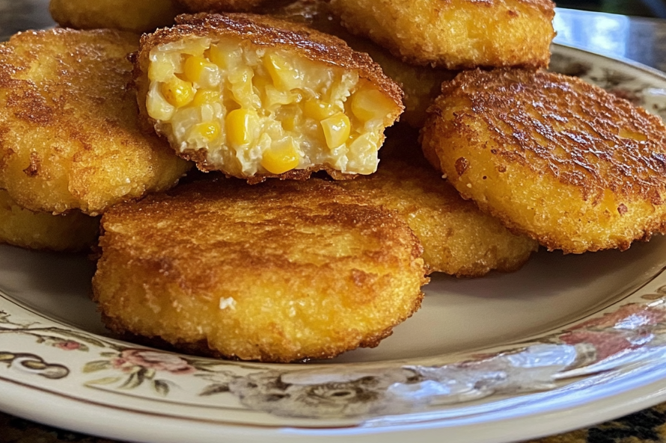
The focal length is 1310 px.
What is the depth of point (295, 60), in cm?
33.2
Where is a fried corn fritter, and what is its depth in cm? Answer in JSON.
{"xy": [257, 270], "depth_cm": 29.2}
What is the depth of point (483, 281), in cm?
34.1
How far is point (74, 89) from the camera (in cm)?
35.4
